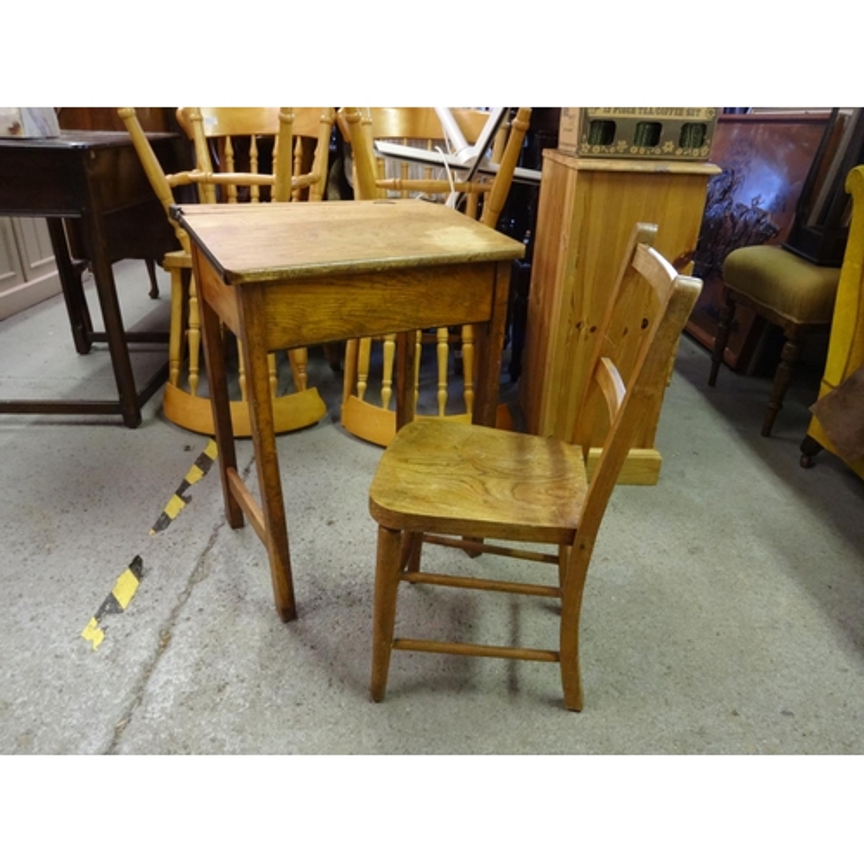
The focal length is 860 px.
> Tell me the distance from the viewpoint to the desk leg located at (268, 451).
5.0 feet
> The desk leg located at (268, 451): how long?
1.9 feet
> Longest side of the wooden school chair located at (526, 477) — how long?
2.8 feet
